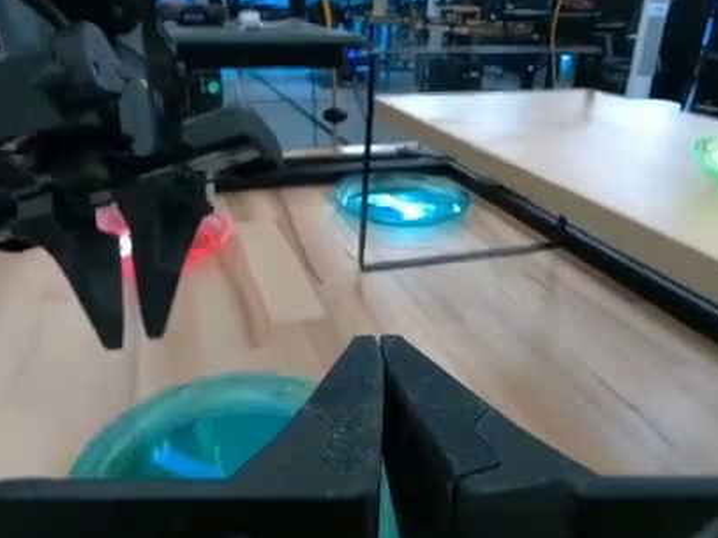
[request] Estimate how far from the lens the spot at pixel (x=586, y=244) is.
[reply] 21.0 inches
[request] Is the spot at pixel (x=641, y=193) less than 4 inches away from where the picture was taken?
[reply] No
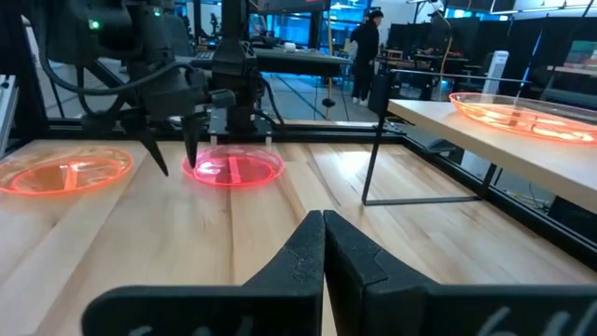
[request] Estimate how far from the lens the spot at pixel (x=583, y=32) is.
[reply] 130.2 inches
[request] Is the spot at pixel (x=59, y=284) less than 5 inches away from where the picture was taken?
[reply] No
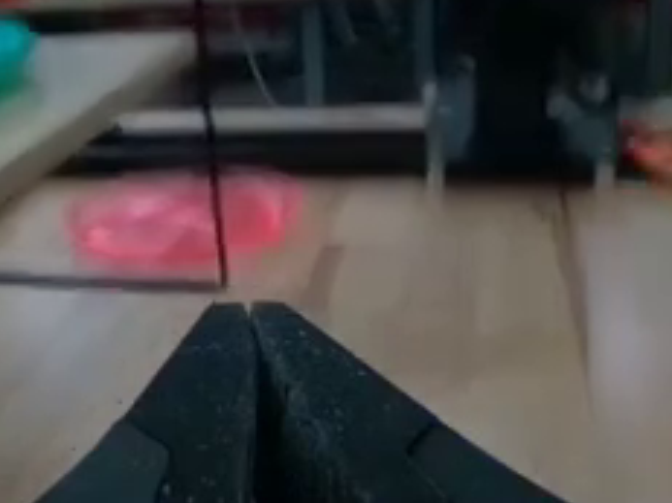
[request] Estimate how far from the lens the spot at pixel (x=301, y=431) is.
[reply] 3.1 inches
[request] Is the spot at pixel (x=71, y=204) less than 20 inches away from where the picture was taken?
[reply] No
